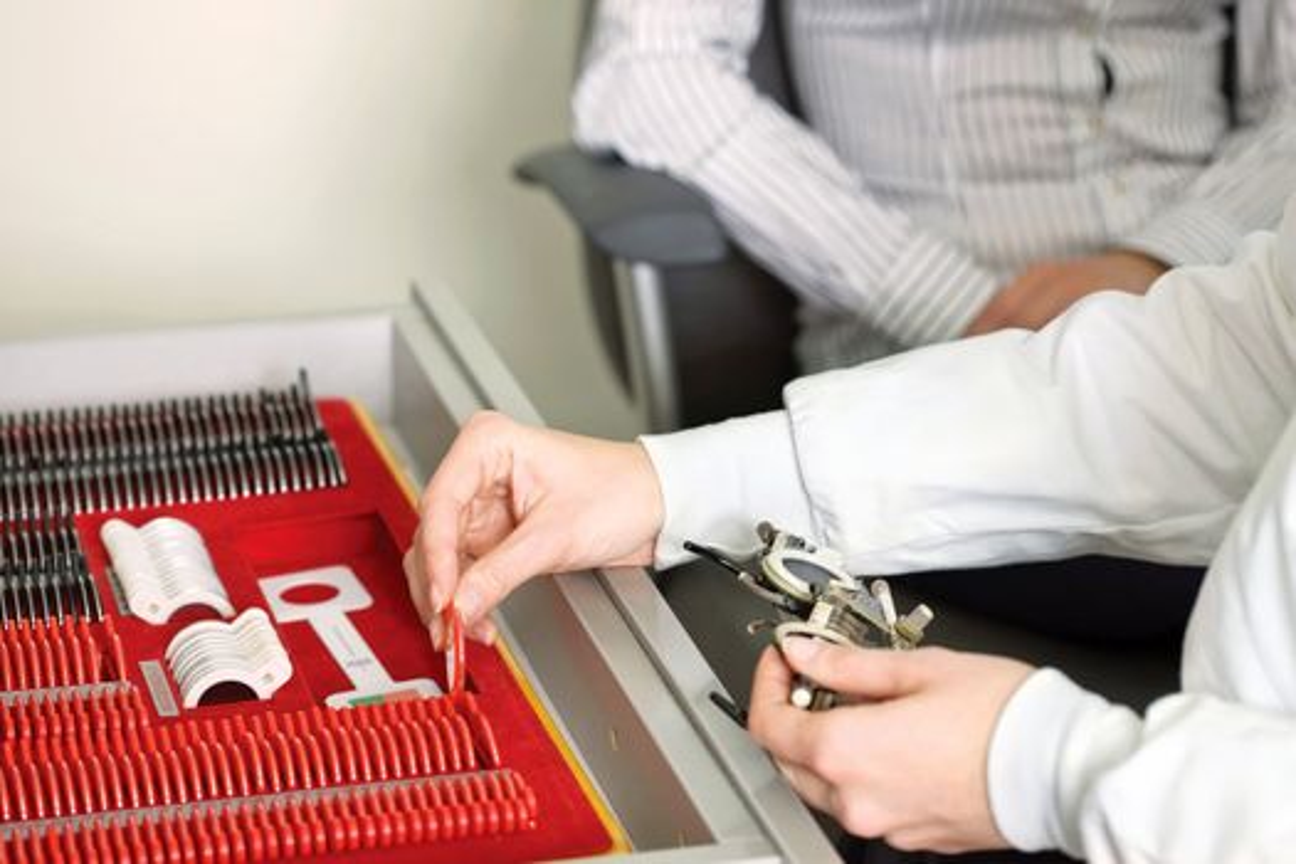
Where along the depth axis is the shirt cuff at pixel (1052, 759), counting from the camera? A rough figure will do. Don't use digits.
one hundred forty-seven centimetres
